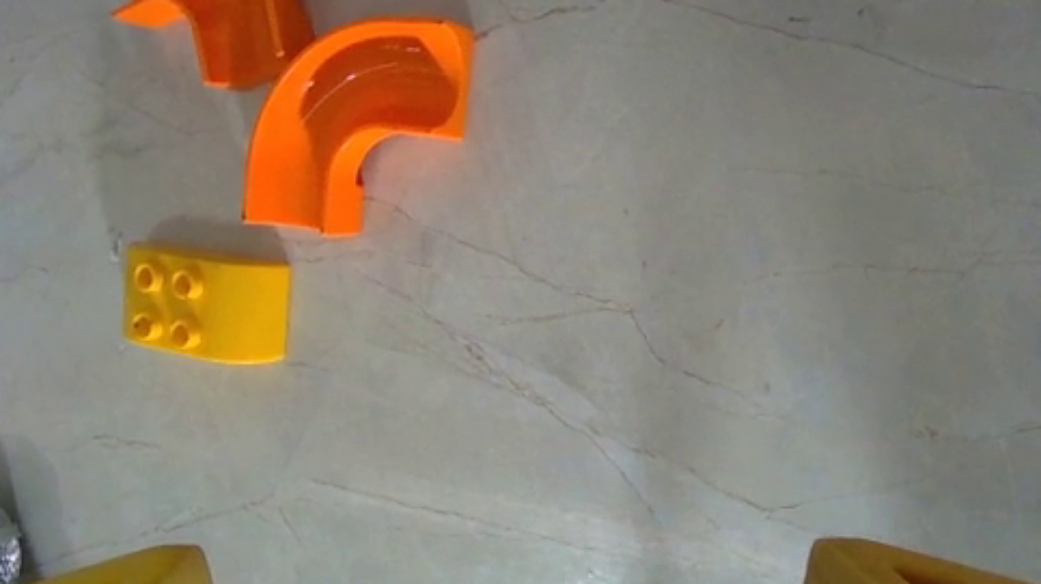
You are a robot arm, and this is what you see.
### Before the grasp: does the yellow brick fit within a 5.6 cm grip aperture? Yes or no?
Yes

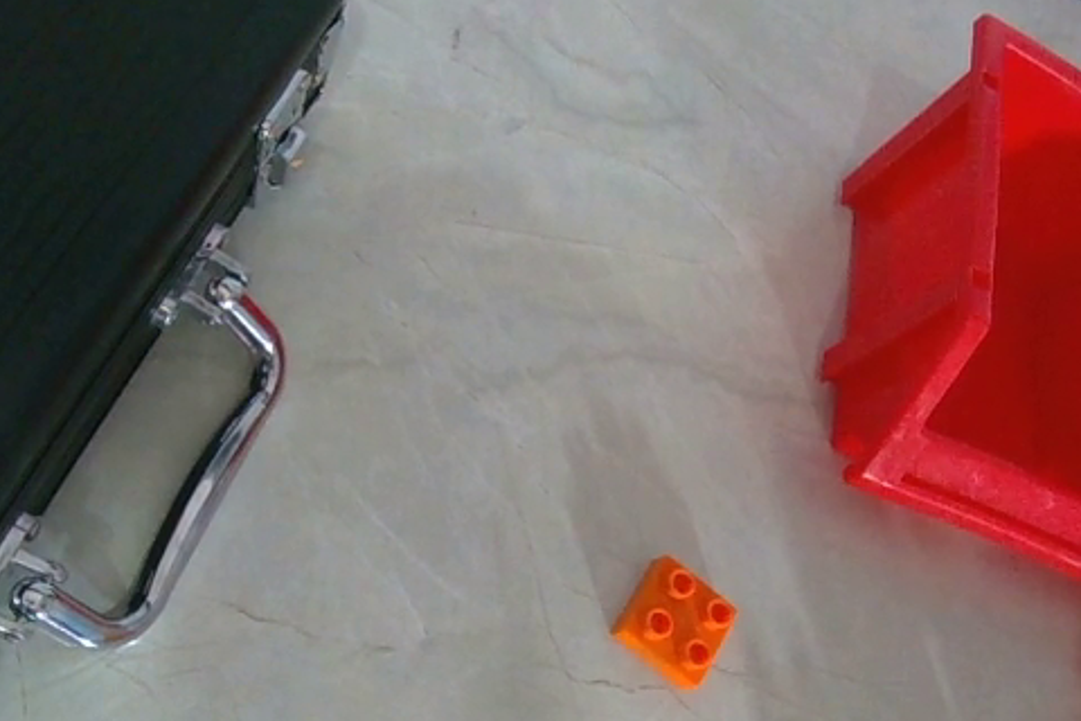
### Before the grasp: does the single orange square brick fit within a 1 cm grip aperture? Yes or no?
No

